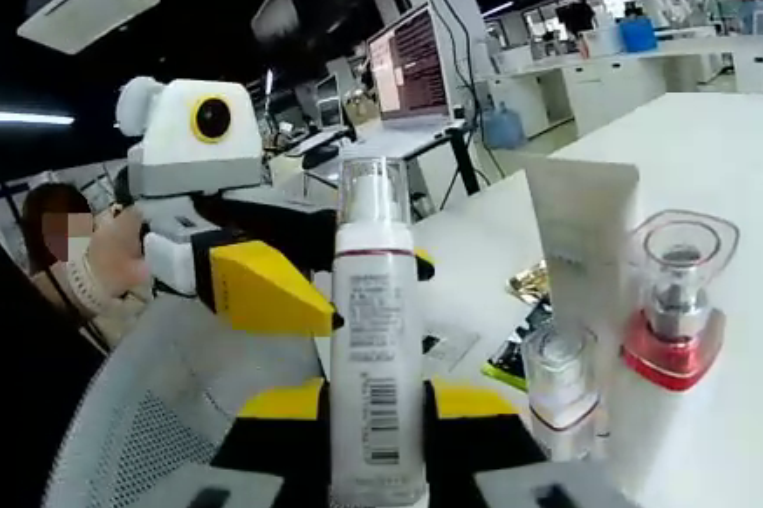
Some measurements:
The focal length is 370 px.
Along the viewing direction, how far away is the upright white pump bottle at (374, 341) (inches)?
4.1 in.
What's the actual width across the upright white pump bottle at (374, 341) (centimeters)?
2.7 cm.
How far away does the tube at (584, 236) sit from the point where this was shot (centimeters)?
12.7 cm.
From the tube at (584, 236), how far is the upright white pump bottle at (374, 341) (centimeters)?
8.8 cm.
